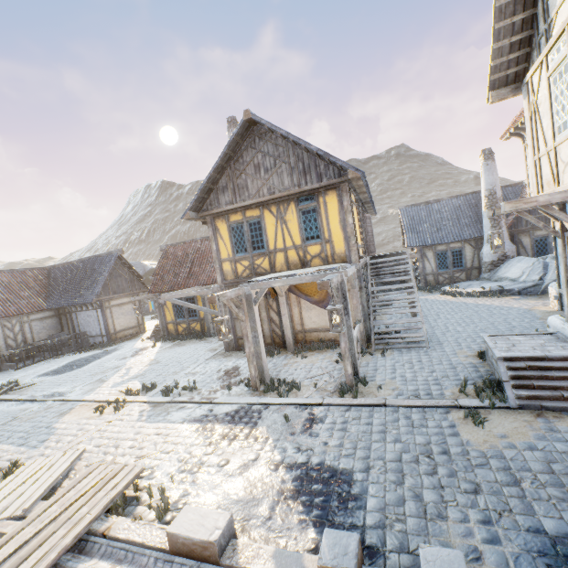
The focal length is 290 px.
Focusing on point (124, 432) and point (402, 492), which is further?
point (124, 432)

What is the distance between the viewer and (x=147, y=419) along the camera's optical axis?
7741 millimetres

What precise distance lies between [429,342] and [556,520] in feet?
22.3

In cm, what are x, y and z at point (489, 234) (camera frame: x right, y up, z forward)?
(508, 123, 724)

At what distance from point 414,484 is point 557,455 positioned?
87.4 inches

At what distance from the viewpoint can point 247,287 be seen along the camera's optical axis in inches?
332

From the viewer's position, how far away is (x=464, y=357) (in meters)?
8.38

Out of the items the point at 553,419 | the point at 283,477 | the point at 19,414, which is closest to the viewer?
the point at 283,477

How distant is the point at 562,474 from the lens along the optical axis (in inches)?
161

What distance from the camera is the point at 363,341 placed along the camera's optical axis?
34.3 ft

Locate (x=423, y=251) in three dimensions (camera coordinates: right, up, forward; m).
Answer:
(9.52, 2.28, 19.95)

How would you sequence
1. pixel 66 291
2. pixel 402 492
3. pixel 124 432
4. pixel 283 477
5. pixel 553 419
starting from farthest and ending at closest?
pixel 66 291 → pixel 124 432 → pixel 553 419 → pixel 283 477 → pixel 402 492

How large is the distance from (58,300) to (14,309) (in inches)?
86.3

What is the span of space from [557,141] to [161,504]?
1004cm

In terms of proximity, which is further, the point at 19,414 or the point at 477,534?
the point at 19,414

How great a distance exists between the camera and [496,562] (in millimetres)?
3147

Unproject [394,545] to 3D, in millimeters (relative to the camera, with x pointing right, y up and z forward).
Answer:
(1311, -3094, 3495)

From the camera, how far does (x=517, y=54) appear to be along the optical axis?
24.2ft

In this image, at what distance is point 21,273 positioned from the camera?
67.5 feet

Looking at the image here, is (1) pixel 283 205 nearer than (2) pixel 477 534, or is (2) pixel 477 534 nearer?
(2) pixel 477 534

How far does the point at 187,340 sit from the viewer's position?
1646 cm

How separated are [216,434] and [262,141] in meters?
9.73

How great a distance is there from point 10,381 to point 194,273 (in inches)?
374
